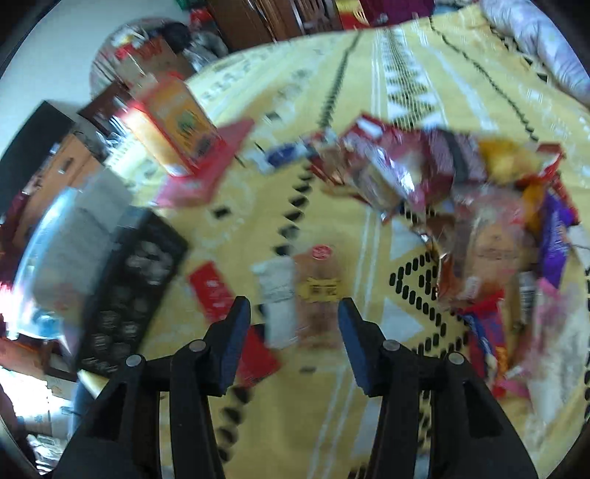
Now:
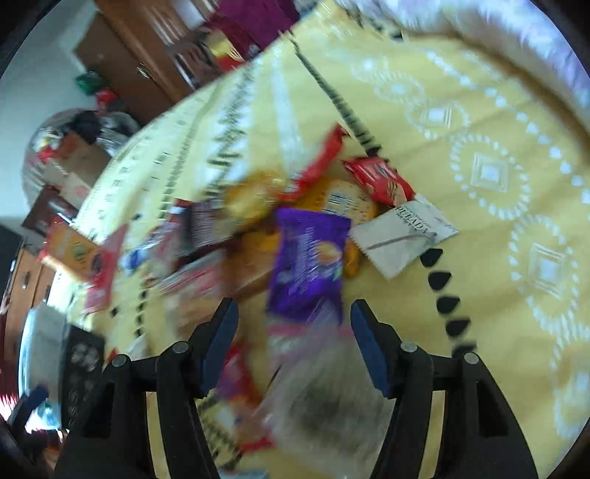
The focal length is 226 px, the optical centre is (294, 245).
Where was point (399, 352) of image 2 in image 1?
on the gripper
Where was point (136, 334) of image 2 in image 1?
[276, 252]
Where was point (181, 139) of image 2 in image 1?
[330, 65]
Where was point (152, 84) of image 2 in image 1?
[256, 15]
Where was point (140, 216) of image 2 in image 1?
[278, 116]
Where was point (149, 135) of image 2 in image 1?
[264, 54]
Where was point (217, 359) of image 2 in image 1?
on the gripper
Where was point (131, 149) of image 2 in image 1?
[236, 63]
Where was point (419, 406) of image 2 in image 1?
on the gripper
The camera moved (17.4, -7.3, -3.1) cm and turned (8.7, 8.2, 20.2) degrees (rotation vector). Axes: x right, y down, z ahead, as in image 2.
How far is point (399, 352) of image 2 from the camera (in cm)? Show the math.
Same point in image 1: it moves with the camera, so can't triangulate
Estimated depth: about 6.9 cm
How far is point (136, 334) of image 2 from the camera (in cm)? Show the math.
Same point in image 1: (276, 252)
Lens distortion: too large to triangulate
Estimated depth: about 22.6 cm
